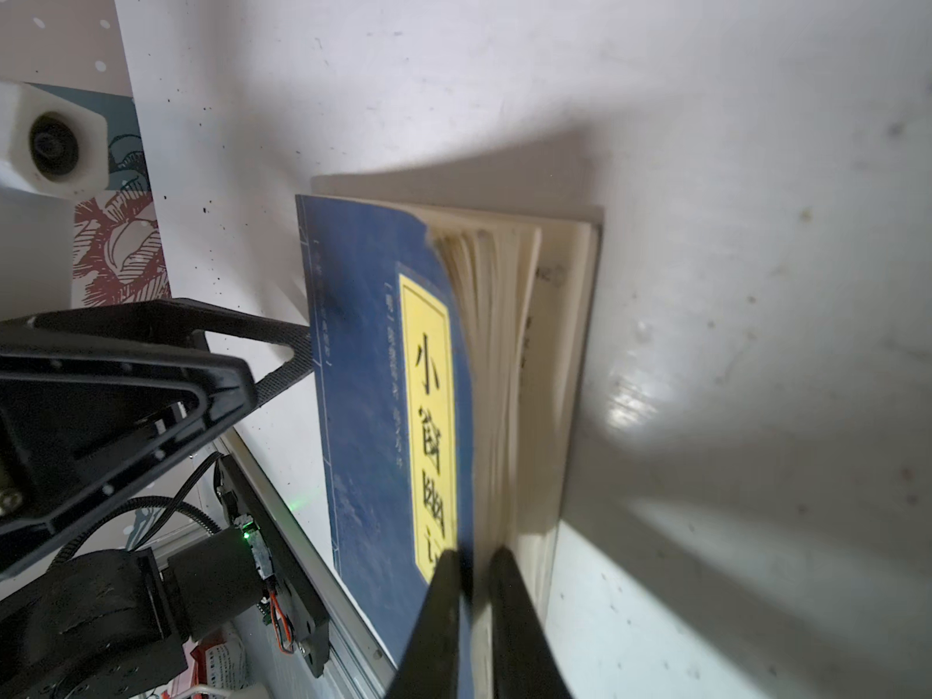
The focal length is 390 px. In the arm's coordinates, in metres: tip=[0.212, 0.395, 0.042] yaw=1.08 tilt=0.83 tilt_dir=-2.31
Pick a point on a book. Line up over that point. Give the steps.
Book: at (449, 297)
Spot straight below the gripper: (519, 529)
Offset right in the image ≈ -0.002 m
Offset up in the image ≈ 0.063 m
Image right, in the arm's axes = (cos(yaw), sin(yaw)) = (cos(1.08), sin(1.08)) = (0.471, 0.882)
Image up, in the arm's axes = (-sin(yaw), cos(yaw)) = (-0.882, 0.471)
Move = offset right × image right + offset up × image up = -0.002 × (0.471, 0.882) + 0.063 × (-0.882, 0.471) = (-0.057, 0.028) m
Goal = tip + move = (0.212, 0.395) + (-0.057, 0.028) = (0.155, 0.423) m
Length of the move = √((-0.057)² + 0.028²) = 0.064 m
Lined up before the move (within 0.02 m)? 0.064 ≥ 0.02, so no
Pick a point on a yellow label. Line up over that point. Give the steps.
Yellow label: at (426, 321)
Spot straight below the gripper: (519, 529)
Offset right in the image ≈ -0.012 m
Offset up in the image ≈ 0.056 m
Image right, in the arm's axes = (cos(yaw), sin(yaw)) = (cos(1.08), sin(1.08)) = (0.471, 0.882)
Image up, in the arm's axes = (-sin(yaw), cos(yaw)) = (-0.882, 0.471)
Move = offset right × image right + offset up × image up = -0.012 × (0.471, 0.882) + 0.056 × (-0.882, 0.471) = (-0.055, 0.016) m
Goal = tip + move = (0.212, 0.395) + (-0.055, 0.016) = (0.157, 0.411) m
Length of the move = √((-0.055)² + 0.016²) = 0.057 m
Lined up before the move (within 0.02 m)? 0.057 ≥ 0.02, so no
